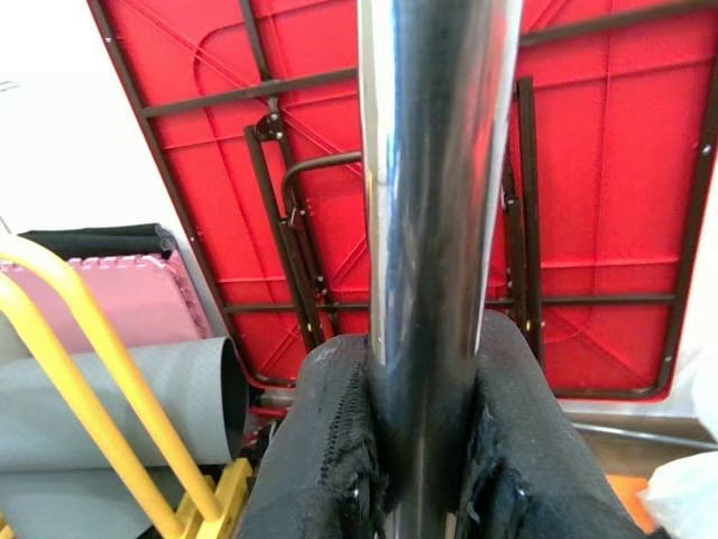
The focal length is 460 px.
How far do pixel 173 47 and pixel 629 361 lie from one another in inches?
36.37

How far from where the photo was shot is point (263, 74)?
0.701 m

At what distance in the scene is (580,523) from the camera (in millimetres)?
90

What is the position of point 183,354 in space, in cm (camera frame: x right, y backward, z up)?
(-35.7, -93.2, -18.5)

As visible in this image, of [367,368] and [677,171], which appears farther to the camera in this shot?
[677,171]

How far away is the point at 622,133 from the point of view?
62.5cm

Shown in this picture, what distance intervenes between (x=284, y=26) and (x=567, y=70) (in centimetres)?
39.5

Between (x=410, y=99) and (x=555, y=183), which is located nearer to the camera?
(x=410, y=99)

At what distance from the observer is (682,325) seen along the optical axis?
74.6cm

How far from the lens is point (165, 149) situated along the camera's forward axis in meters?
0.824

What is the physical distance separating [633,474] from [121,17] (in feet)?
3.975

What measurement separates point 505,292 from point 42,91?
3.184 ft

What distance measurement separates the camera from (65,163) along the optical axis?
0.990 m

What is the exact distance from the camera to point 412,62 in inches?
3.14

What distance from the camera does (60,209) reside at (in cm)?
106.3

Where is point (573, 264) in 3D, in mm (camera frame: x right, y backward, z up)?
(343, -735, -2)

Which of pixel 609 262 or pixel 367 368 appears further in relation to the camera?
pixel 609 262

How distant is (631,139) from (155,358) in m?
0.917

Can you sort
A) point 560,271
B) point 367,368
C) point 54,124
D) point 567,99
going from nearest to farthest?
point 367,368
point 567,99
point 560,271
point 54,124

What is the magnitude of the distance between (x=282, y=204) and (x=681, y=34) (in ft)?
1.926

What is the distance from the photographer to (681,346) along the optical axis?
843 mm

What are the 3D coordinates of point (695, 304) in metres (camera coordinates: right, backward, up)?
(0.585, -0.801, -0.073)

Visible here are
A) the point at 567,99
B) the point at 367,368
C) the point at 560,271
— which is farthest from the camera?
the point at 560,271
